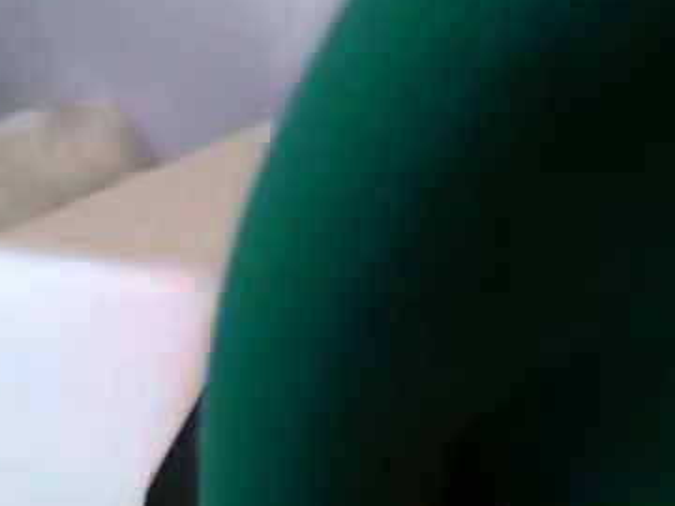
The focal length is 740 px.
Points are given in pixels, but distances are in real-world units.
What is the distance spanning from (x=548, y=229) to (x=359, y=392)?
23 millimetres

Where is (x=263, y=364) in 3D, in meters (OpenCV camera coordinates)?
(-0.005, 0.008, 0.053)

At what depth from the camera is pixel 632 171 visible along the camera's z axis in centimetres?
6.8

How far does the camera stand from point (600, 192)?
0.221 ft

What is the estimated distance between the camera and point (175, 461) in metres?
0.07

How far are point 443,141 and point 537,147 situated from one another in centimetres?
1.1

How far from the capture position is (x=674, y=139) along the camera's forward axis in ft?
0.22

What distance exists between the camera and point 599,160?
6.5cm

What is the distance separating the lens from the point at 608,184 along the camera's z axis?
0.220ft

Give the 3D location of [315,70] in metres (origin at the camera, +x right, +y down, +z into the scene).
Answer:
(-0.002, -0.013, 0.051)

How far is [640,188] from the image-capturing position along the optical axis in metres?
0.07

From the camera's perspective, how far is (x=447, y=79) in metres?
0.05

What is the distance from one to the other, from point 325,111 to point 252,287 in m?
0.01

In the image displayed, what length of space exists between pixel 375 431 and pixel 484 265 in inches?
0.65

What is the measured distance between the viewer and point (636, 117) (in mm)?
64

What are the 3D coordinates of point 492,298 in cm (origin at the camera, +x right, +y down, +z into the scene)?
(1.4, 0.4, 6.7)
